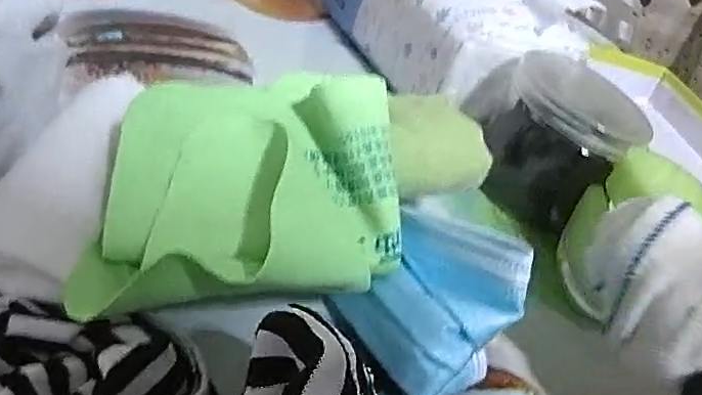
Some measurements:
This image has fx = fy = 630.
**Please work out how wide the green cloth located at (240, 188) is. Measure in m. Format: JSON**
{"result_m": 0.080}

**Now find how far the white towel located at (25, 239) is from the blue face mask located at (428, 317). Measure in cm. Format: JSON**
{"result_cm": 11.2}

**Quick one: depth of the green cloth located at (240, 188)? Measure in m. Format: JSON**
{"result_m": 0.164}

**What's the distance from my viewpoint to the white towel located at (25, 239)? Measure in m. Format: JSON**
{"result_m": 0.155}

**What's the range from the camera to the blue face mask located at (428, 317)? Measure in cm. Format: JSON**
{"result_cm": 17.5}

